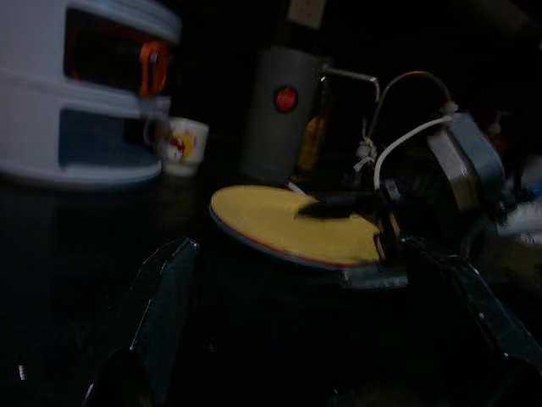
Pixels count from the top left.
Question: How much distance lies between the spot at pixel 296,113 and the spot at pixel 54,36, point to point (metres)? Round it.
Answer: about 0.39 m

Question: camera to the spot at pixel 296,113 distance pls
In metres, please. Round it.
Answer: about 0.64 m

Question: Which is further into the scene, the spot at pixel 389,193 or the spot at pixel 26,315?
Answer: the spot at pixel 389,193

